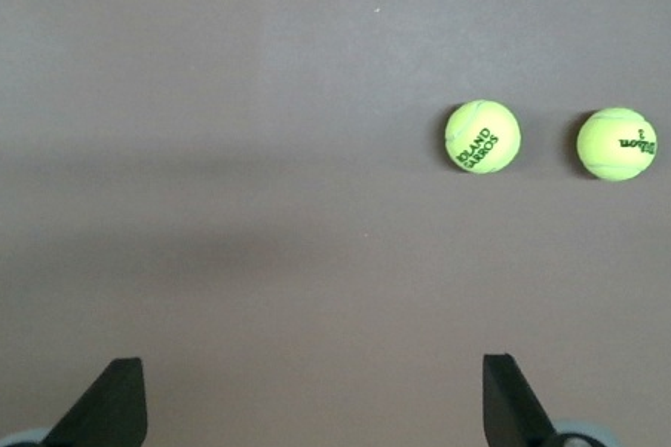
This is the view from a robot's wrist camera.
In this image, is the yellow-green tennis ball near (483, 132) less than 30 in from the tips of the fingers? (Y/N) Answer: Y.
